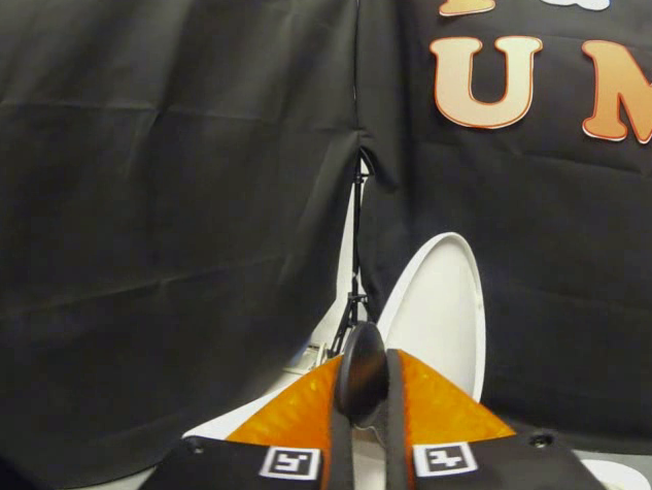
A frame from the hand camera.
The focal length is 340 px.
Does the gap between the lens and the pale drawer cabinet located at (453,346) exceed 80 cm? I can't see the pale drawer cabinet here.
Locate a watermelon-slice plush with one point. There isn't a watermelon-slice plush in this view.
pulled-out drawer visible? No
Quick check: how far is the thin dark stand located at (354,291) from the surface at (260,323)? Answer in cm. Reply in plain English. The distance is about 46.6 cm.
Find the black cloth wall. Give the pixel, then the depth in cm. (134,177), 56.7 cm
